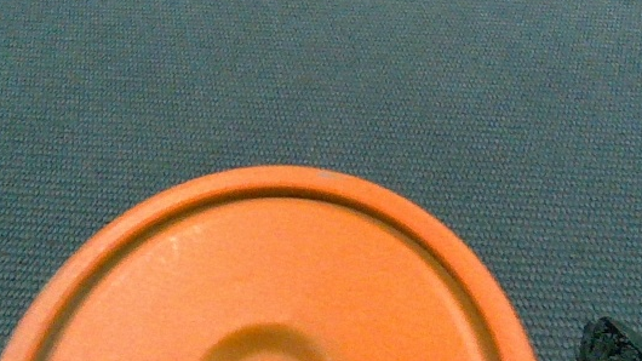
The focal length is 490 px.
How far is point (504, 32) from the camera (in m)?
0.185
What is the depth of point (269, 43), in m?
0.179
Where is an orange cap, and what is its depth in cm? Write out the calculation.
Location: (274, 326)
Edge pixels: (18, 327), (521, 327)
Size in the image = 521 - 18 = 503 px
Physical size ≈ 7.0 cm
Depth = focal length · physical size / size in the image = 490 · 7.0 / 503 = 6.8 cm
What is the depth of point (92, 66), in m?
0.172
